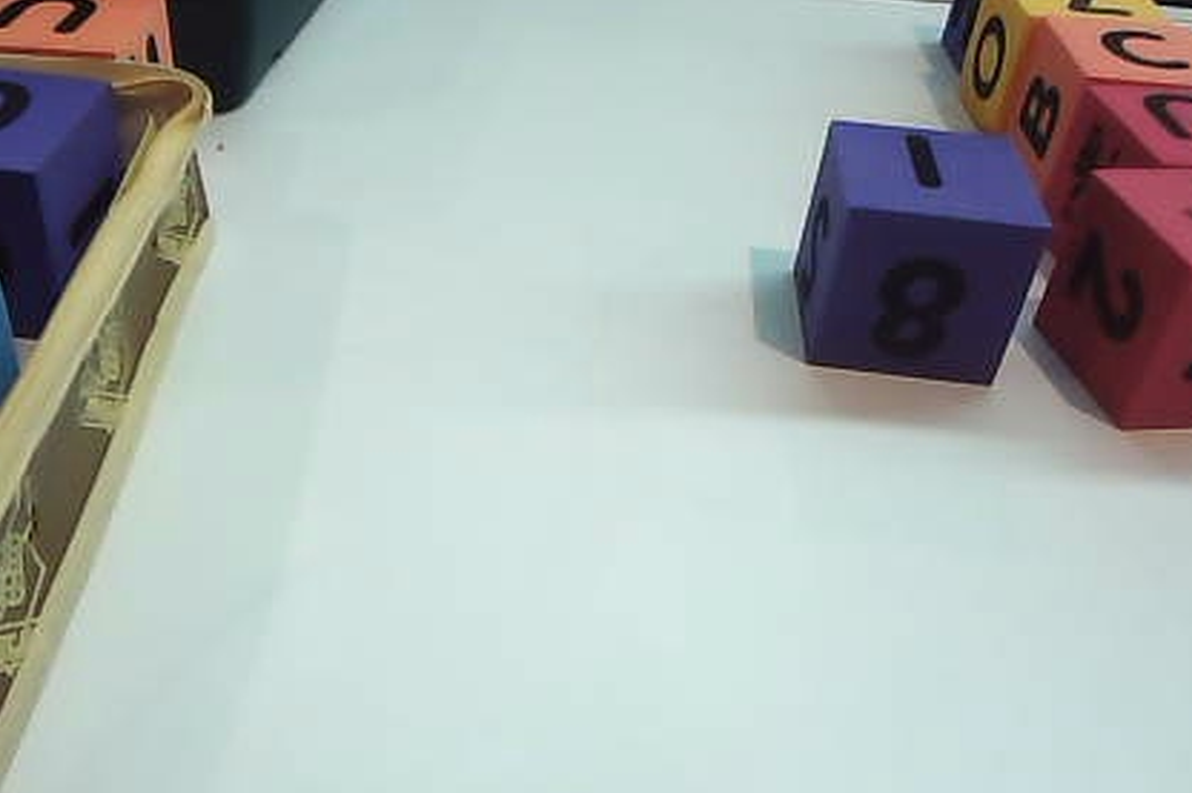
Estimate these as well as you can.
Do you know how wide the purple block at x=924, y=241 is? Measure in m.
To grasp the purple block at x=924, y=241, the gripper must open about 0.060m.

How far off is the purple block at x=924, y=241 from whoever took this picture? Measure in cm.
The purple block at x=924, y=241 sits 33.1cm from the camera.

